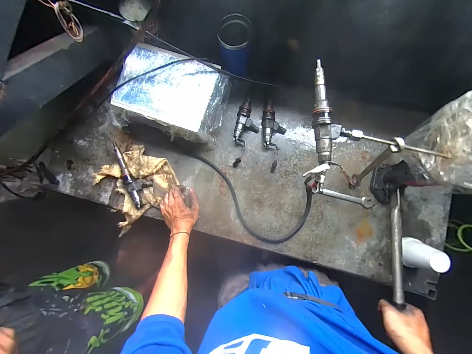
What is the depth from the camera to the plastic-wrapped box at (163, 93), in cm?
58.9
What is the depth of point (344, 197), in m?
0.598
